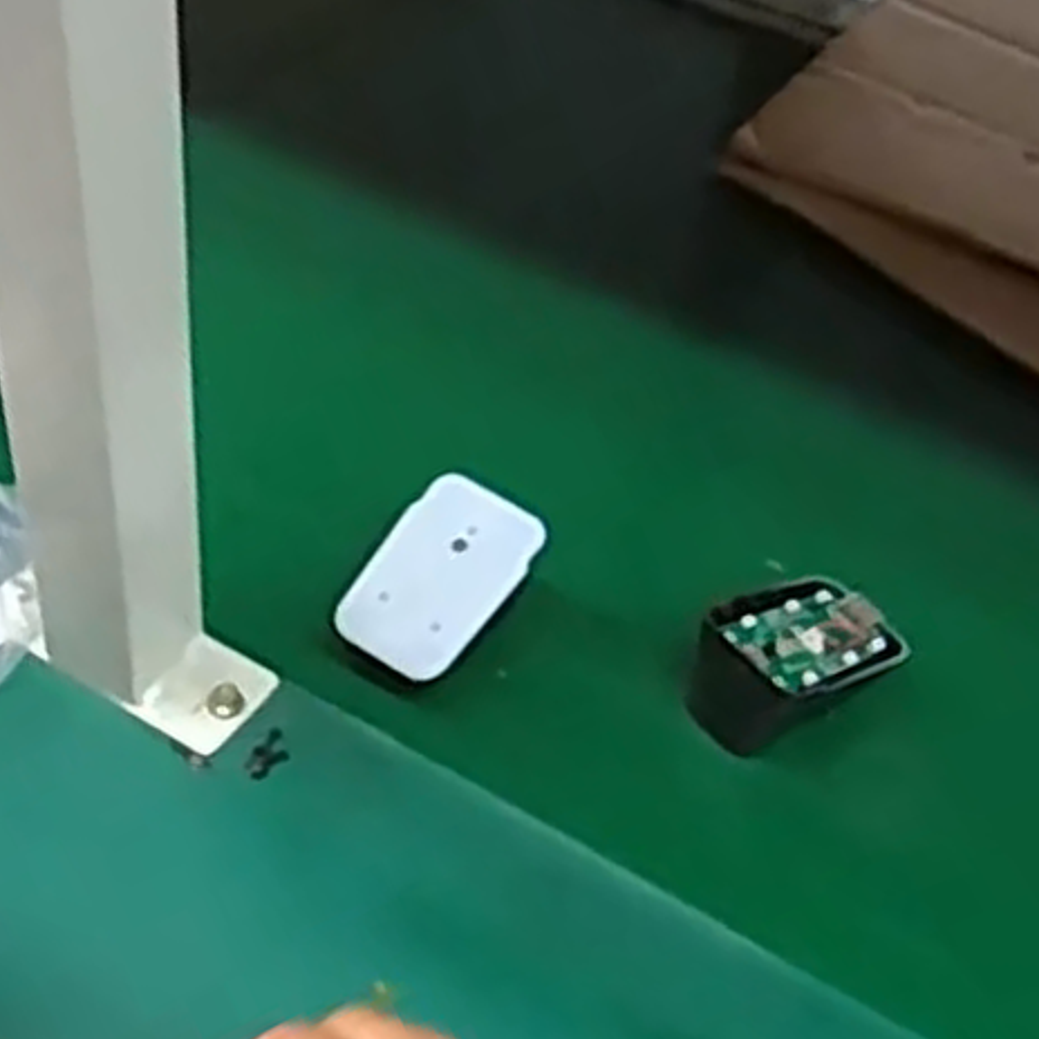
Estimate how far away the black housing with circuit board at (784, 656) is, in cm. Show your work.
Edges: (690, 715), (871, 602)
True size ≈ 7.0 cm
Size in pixels = √((871 - 690)² + (715 - 602)²) = 213 px
Focal length ≈ 1560 px
Distance from the camera = focal length · true size / size in pixels = 1560 · 7.0 / 213 = 51.3 cm
